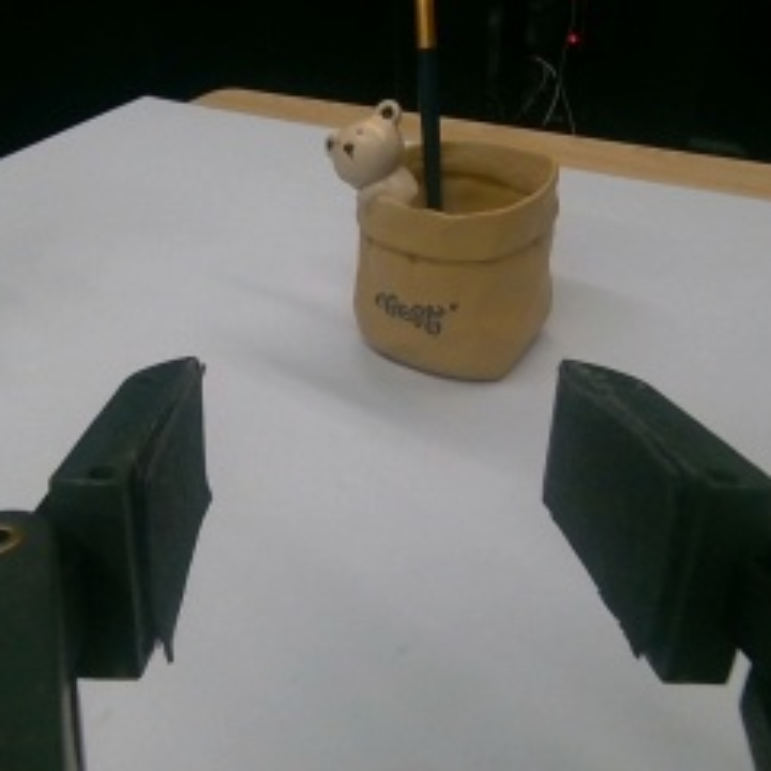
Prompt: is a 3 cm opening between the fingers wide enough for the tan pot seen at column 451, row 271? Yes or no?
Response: no

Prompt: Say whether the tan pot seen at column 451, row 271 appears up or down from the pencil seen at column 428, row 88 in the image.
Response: down

